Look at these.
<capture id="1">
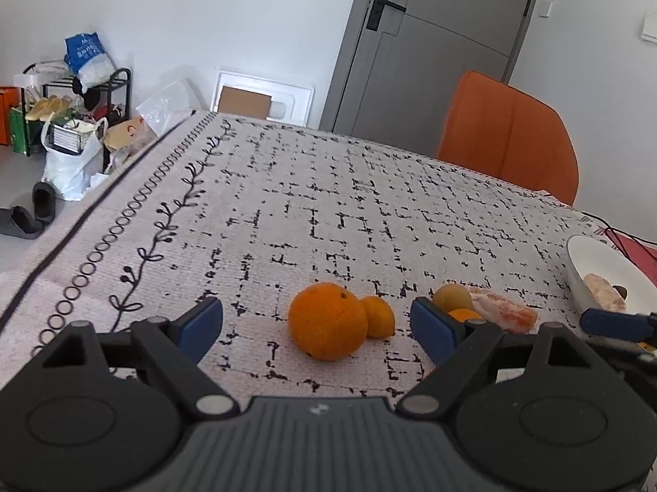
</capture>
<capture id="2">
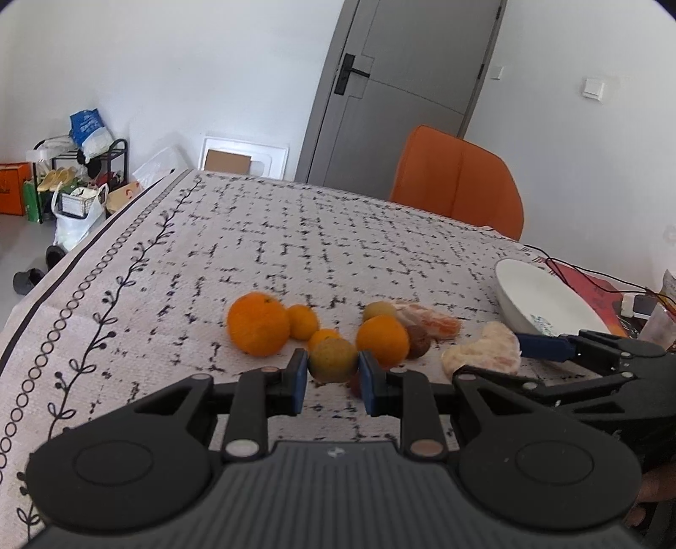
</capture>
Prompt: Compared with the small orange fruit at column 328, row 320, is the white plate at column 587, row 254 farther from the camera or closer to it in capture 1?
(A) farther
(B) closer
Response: A

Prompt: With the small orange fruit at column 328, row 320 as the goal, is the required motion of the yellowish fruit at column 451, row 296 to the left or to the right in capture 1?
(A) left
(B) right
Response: A

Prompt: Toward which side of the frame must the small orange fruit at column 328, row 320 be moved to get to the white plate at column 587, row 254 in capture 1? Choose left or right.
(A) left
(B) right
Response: B

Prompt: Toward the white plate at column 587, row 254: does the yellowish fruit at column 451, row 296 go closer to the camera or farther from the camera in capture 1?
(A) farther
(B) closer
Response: A

